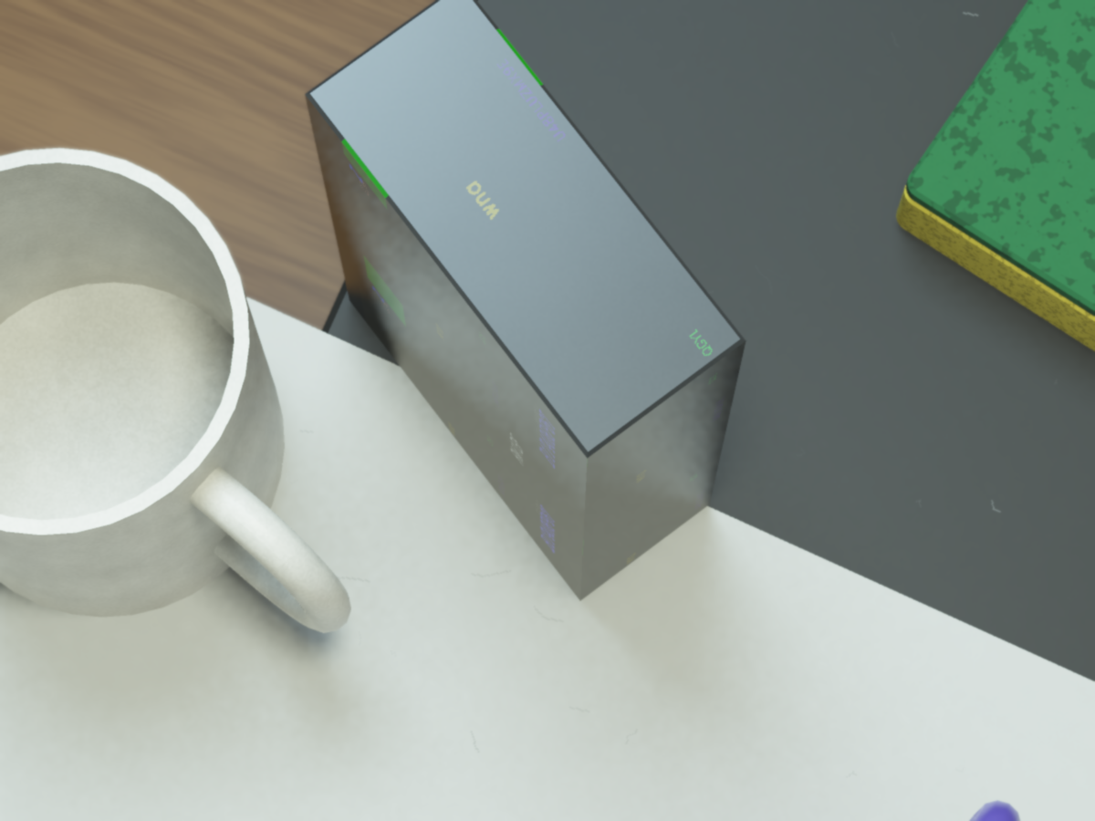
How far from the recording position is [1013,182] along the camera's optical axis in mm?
825

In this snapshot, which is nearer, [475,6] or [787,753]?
[475,6]

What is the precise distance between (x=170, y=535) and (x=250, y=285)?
750 mm

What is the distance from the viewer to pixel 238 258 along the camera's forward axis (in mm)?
1517

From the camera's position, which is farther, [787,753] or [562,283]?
[787,753]

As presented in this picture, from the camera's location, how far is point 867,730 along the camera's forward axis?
0.83 m

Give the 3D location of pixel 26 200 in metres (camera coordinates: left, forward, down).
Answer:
(0.111, 0.775, -0.045)

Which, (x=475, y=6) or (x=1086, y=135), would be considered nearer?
(x=475, y=6)

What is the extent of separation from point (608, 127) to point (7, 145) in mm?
711

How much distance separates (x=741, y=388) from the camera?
2.777ft

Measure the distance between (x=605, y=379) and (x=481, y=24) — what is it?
2.92 inches

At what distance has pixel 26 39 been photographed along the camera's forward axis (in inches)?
60.55

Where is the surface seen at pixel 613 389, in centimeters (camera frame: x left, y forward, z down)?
(-1.2, 68.1, -0.4)

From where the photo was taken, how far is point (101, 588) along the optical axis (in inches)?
31.45

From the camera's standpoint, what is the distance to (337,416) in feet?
2.77

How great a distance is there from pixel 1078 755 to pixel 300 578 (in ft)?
0.63

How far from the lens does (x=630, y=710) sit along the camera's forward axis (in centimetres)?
83.0
